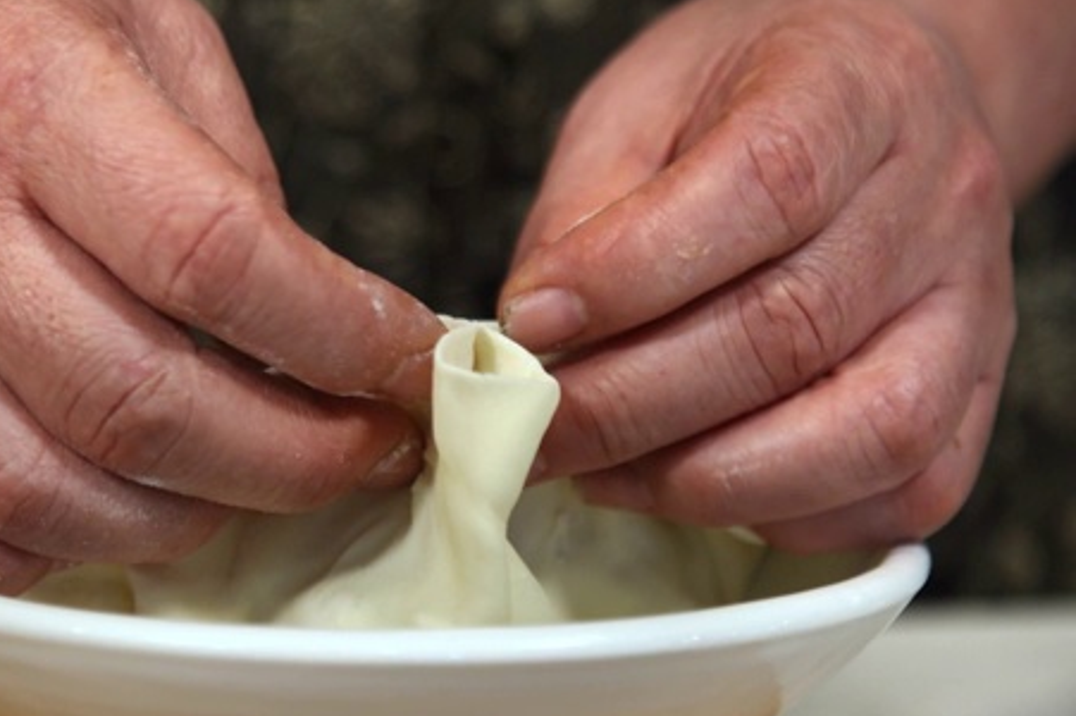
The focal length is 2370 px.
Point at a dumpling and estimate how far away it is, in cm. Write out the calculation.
Position in the image: (447, 531)
Endpoints: (46, 595), (755, 545)
Size in pixels = sqrt((755 - 46)^2 + (595 - 545)^2) = 711 px
Real size ≈ 14.7 cm
Distance from the camera = focal length * real size / size in pixels = 2370 * 14.7 / 711 = 49.0 cm
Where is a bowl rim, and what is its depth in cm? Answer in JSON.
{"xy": [378, 645], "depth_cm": 39.1}
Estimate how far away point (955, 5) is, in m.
0.57
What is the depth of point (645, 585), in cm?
51.2
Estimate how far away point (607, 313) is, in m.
0.46
